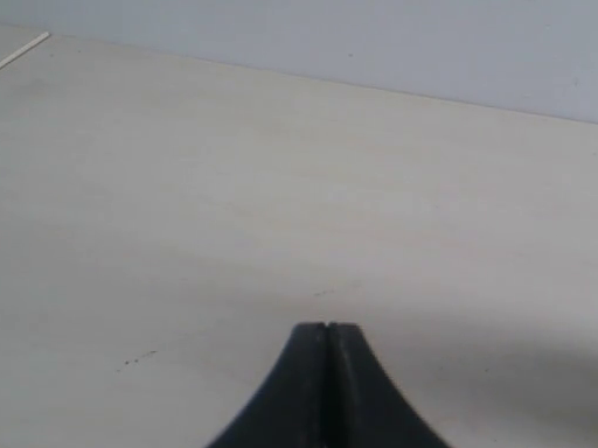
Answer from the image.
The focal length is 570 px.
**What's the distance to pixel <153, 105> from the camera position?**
570 mm or so.

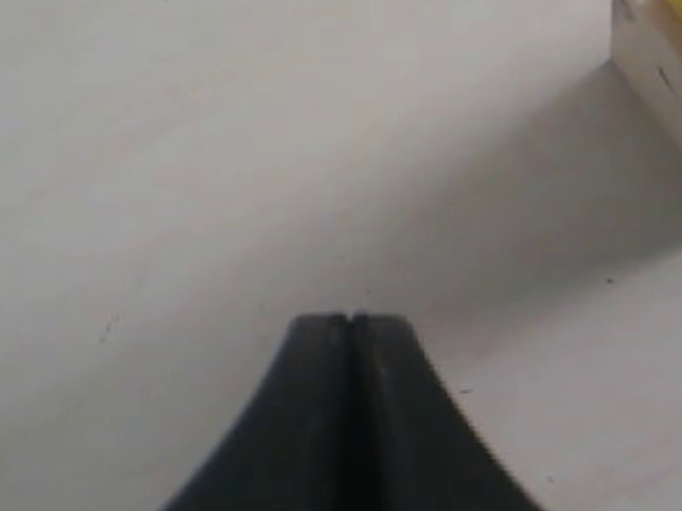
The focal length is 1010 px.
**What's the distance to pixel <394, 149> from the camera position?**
420 mm or so.

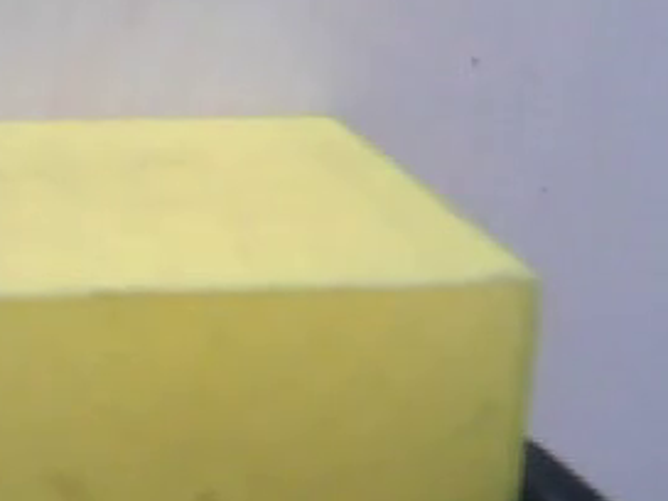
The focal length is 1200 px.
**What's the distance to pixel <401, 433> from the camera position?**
100 mm or so.

